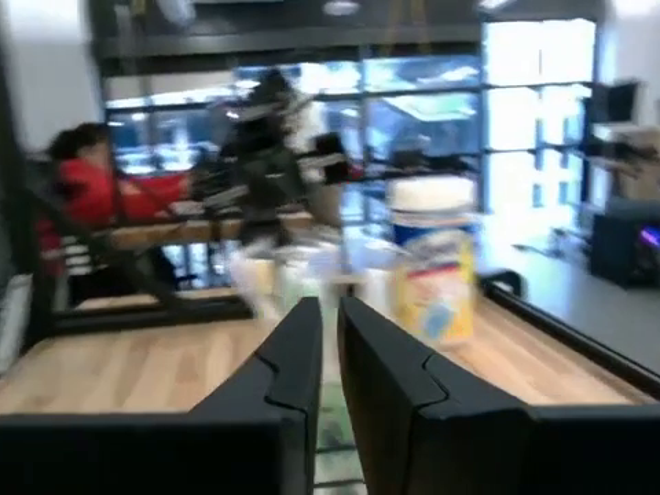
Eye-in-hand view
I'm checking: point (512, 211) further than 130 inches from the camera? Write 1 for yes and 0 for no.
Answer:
1
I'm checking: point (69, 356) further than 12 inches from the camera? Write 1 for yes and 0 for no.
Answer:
1
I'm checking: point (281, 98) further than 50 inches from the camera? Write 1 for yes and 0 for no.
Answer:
0
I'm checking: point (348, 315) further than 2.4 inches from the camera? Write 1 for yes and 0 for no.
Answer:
1
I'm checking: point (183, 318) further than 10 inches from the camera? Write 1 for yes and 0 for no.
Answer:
1
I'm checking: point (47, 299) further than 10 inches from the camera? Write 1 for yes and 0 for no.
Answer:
1
